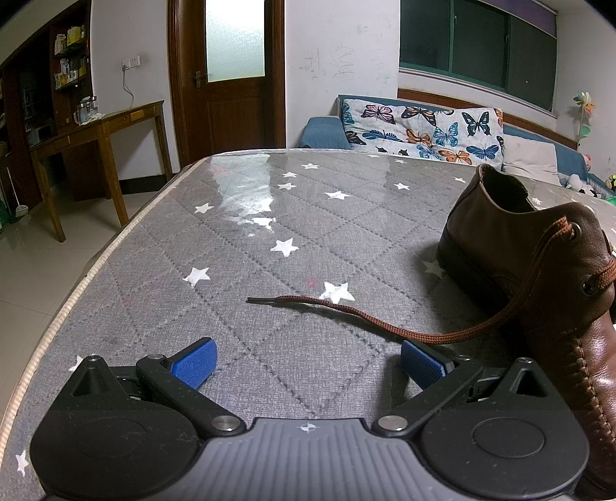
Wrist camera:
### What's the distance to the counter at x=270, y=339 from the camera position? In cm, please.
16.4

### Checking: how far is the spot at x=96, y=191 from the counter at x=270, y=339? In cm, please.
283.6

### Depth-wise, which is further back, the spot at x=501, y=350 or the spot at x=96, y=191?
spot at x=96, y=191

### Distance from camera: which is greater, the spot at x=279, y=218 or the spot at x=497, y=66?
spot at x=497, y=66

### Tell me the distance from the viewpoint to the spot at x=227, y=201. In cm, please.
31.9

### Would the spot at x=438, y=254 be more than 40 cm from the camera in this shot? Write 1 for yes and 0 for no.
0

